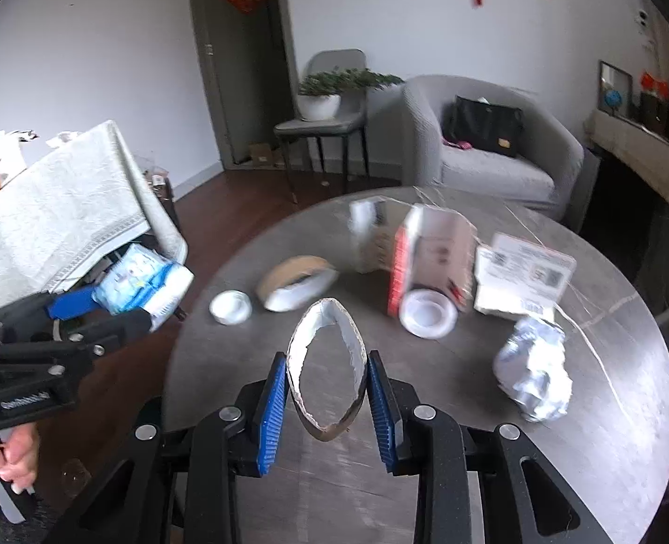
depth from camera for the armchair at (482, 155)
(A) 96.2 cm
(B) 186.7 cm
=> A
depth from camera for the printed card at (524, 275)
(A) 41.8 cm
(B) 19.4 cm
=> B
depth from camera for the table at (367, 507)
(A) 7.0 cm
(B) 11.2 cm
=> B
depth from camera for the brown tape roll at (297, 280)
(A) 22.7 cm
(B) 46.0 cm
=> A
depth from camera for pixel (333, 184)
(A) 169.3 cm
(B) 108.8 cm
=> A
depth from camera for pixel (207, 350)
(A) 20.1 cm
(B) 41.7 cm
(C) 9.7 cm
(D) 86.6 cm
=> A
